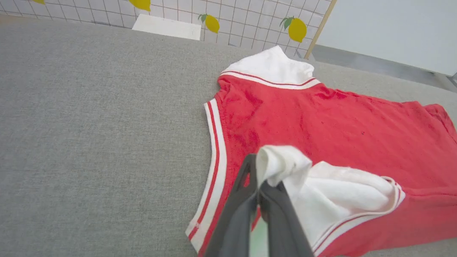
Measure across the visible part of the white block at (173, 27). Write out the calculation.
True span ≈ 22.4 cm
Opposite edges: (135, 21), (200, 32)
Apparent span = √((200 - 135)² + (32 - 21)²) = 66 px
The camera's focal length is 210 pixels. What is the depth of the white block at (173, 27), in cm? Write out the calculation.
Distance = focal length · true span / apparent span = 210 · 22.4 / 66 = 71.3 cm
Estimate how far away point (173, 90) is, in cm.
26.1
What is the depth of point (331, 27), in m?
1.02
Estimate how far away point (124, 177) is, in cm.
18.8
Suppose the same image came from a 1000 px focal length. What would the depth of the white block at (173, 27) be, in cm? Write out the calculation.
Distance = focal length · true span / apparent span = 1000 · 22.4 / 66 = 339.4 cm
